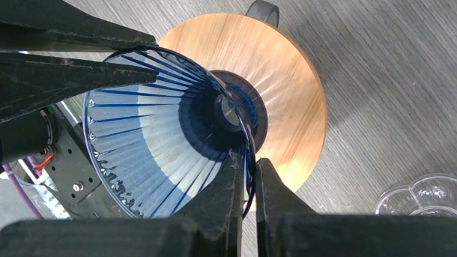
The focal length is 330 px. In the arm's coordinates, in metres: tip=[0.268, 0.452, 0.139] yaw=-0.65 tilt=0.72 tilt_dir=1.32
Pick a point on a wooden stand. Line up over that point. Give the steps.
Wooden stand: at (231, 42)
Where the gripper would land: (272, 143)
Gap right in the image ≈ -0.023 m
Gap up in the image ≈ 0.055 m
Image right, in the arm's axes = (cos(yaw), sin(yaw)) = (cos(-0.65), sin(-0.65)) = (0.796, -0.605)
Image up, in the arm's axes = (-sin(yaw), cos(yaw)) = (0.605, 0.796)
Move = gap right · image right + gap up · image up = -0.023 · (0.796, -0.605) + 0.055 · (0.605, 0.796) = (0.015, 0.058) m
Target = tip + move = (0.268, 0.452) + (0.015, 0.058) = (0.283, 0.510) m
Distance to move = √(0.015² + 0.058²) = 0.060 m
Lined up before moving (within 0.02 m)? 0.060 ≥ 0.02, so no
